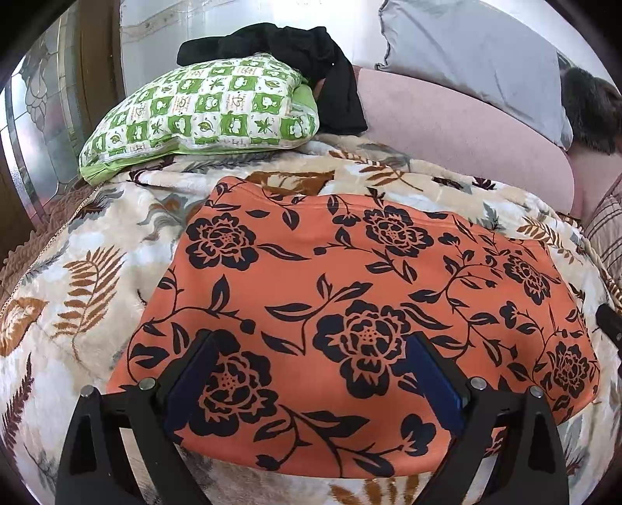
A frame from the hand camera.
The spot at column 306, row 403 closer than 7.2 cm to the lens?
no

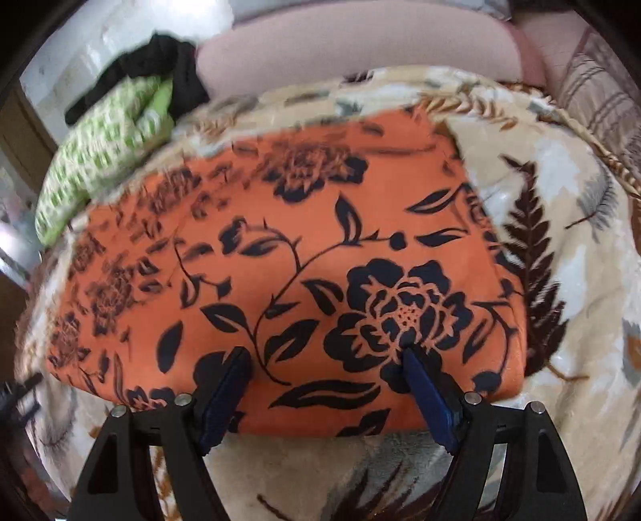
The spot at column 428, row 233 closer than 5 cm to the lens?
no

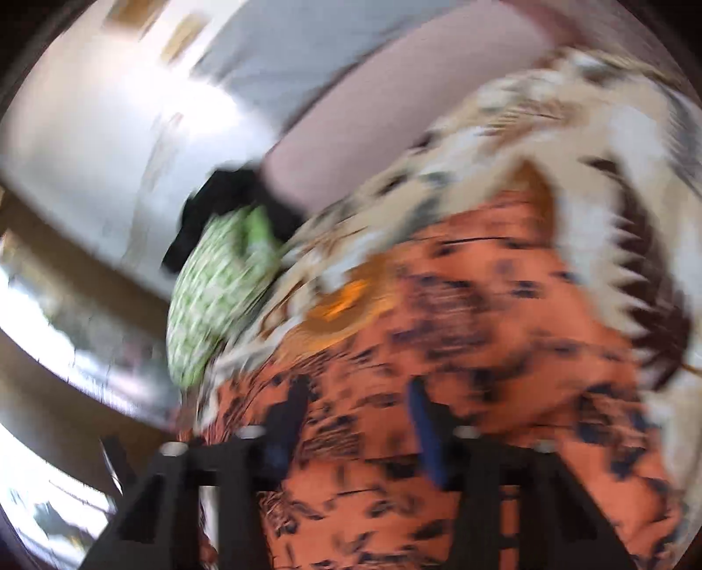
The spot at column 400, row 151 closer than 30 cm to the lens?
no

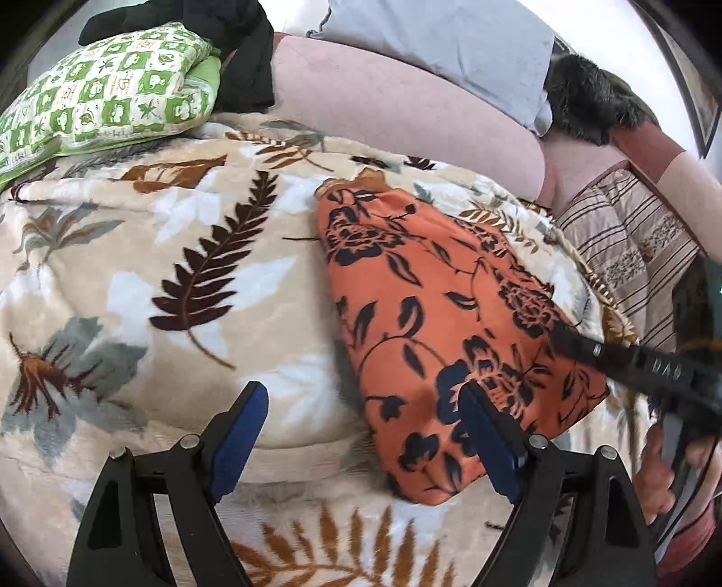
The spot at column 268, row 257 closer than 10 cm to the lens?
no

